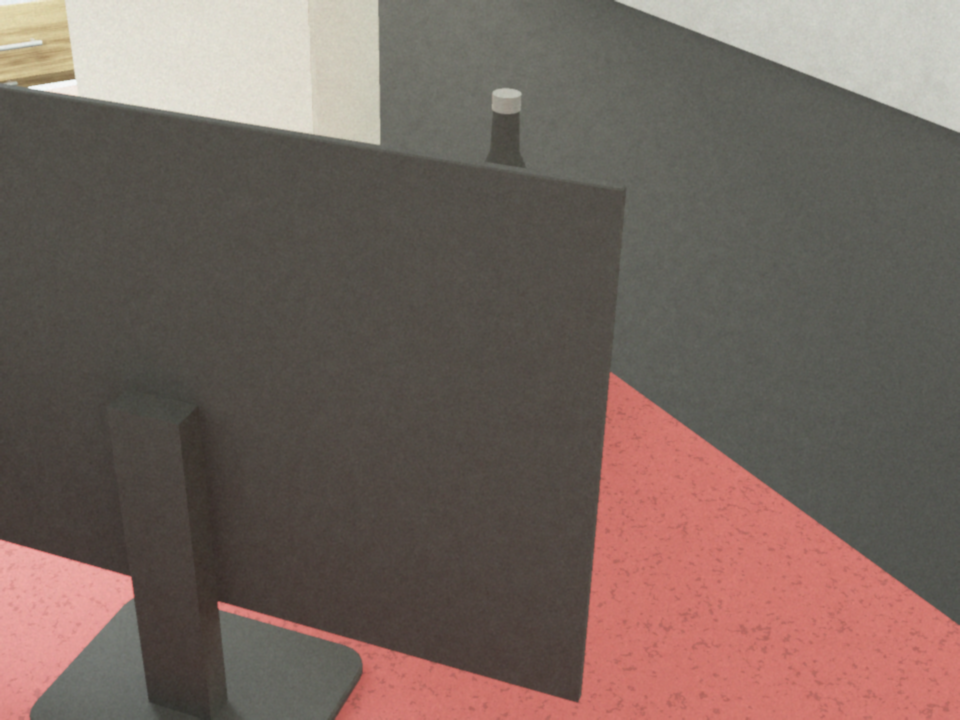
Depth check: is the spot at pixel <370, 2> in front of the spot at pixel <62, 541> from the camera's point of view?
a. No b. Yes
a. No

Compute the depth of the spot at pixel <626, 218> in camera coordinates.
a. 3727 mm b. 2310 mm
a. 3727 mm

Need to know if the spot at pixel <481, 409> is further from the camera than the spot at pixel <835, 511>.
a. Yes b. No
b. No

